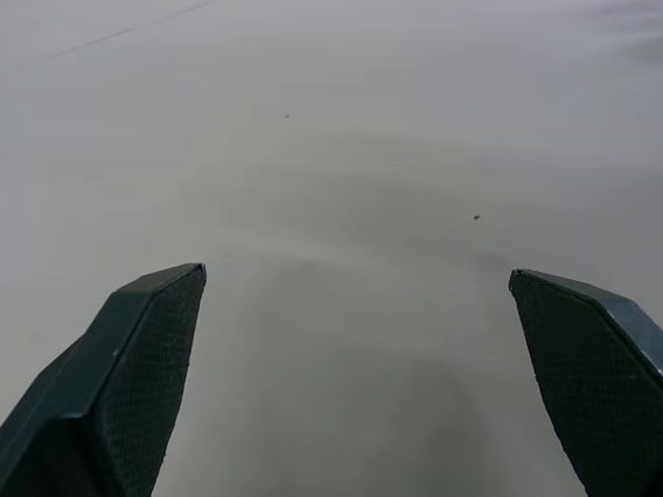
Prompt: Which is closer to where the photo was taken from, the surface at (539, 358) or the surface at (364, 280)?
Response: That's the surface at (539, 358).

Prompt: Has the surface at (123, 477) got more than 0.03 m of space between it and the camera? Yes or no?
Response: yes

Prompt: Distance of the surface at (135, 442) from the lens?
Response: Somewhere near 0.064 m.

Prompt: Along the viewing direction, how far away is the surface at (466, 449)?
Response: 0.094 m, roughly.

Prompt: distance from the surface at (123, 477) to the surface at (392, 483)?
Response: About 0.053 m, straight-line.

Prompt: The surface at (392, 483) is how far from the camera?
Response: The surface at (392, 483) sits about 0.091 m away.

